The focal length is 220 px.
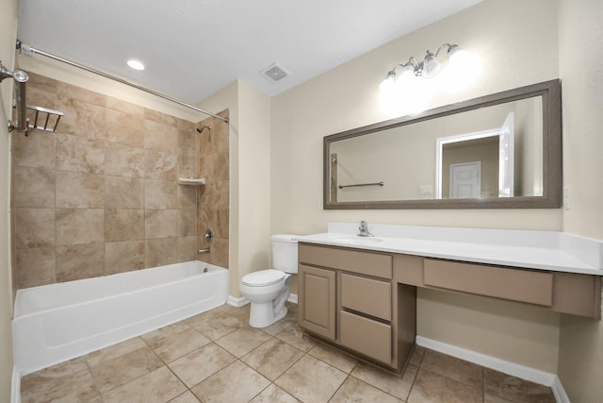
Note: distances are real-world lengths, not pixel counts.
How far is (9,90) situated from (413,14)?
2572 mm

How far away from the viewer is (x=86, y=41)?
69.4 inches

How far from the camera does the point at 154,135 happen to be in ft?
8.09

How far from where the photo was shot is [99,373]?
1.34 metres

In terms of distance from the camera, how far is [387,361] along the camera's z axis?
1.26 m

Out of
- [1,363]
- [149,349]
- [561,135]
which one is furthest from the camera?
[149,349]

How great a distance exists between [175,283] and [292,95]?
2221 millimetres

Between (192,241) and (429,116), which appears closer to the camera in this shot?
(429,116)

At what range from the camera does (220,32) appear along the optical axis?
1701 millimetres

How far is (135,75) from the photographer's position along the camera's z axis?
88.0 inches

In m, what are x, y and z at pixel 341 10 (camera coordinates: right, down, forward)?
(0.27, -1.30, 1.50)

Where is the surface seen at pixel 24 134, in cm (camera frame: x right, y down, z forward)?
(-218, -53, 173)

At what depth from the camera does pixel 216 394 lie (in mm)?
1191

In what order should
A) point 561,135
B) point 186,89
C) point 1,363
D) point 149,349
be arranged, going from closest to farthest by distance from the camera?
1. point 1,363
2. point 561,135
3. point 149,349
4. point 186,89

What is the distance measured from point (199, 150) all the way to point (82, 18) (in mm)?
1424

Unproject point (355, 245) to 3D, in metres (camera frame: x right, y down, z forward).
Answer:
(0.34, 0.28, 1.38)

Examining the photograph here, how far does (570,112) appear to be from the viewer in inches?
42.6

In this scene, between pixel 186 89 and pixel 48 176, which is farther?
pixel 186 89

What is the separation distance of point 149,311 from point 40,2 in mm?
2276

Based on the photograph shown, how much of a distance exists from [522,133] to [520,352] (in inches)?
50.4

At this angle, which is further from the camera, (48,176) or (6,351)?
(48,176)

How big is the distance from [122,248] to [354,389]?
2.41m

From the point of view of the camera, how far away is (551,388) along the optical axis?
1196 mm
